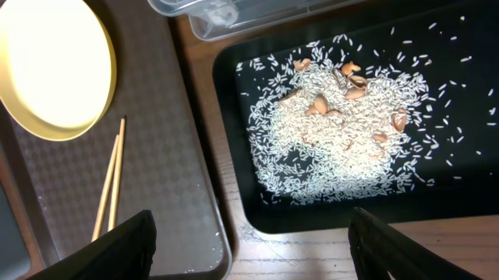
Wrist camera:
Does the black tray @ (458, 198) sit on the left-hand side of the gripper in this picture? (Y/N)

N

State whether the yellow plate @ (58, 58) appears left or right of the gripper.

Pretty sure it's left.

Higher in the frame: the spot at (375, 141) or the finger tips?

In the frame, the spot at (375, 141) appears higher than the finger tips.

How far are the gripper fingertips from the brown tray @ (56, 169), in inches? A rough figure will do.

The brown tray @ (56, 169) is 15 inches away.

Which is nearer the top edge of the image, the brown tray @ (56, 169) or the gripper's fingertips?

The brown tray @ (56, 169) is nearer the top of the image than the gripper's fingertips.

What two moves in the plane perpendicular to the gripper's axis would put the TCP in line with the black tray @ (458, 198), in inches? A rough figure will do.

You'd move 8 inches to the right and 3 inches down.

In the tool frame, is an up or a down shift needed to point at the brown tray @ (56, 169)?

For pointing at the brown tray @ (56, 169), the required vertical shift in the gripper's own frame is down.

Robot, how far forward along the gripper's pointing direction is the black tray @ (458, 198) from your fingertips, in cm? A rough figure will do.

About 12 centimeters.

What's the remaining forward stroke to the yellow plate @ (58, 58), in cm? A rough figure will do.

About 26 centimeters along the axis.

